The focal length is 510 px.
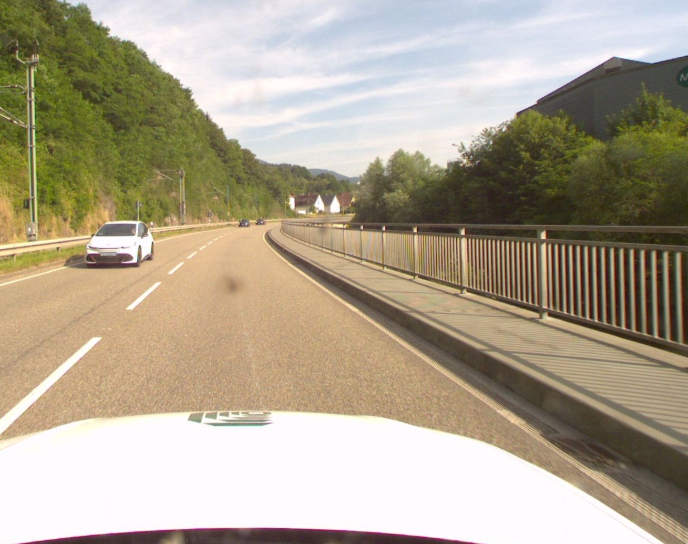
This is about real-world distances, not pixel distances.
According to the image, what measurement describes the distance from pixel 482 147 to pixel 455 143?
3.19 m

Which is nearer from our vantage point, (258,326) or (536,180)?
(258,326)

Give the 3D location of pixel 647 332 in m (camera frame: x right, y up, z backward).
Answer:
(2.82, -0.54, -5.91)

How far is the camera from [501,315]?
770 cm

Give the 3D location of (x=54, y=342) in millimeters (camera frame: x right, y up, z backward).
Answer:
(-3572, -896, -5782)

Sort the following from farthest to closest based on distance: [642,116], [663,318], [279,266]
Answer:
[642,116]
[279,266]
[663,318]

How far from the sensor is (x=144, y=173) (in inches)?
2807

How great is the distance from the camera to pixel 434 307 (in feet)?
27.2

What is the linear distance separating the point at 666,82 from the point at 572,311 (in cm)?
5528

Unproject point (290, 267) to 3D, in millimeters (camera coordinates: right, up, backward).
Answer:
(-1859, 153, -16706)

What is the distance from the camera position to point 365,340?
22.2ft

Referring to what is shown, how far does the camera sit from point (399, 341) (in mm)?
6782

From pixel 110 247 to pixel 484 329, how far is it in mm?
13423

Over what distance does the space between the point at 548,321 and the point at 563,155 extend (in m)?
50.4

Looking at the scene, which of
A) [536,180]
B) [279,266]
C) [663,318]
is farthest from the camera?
[536,180]

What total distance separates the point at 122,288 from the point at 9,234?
26114 mm

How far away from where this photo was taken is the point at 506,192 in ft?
180

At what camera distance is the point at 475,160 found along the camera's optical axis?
2636 inches

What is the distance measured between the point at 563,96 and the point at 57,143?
5520 centimetres

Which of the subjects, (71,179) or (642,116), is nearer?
(71,179)

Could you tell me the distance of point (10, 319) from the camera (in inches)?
283

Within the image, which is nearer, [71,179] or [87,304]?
[87,304]

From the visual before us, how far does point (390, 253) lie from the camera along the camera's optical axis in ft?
44.4
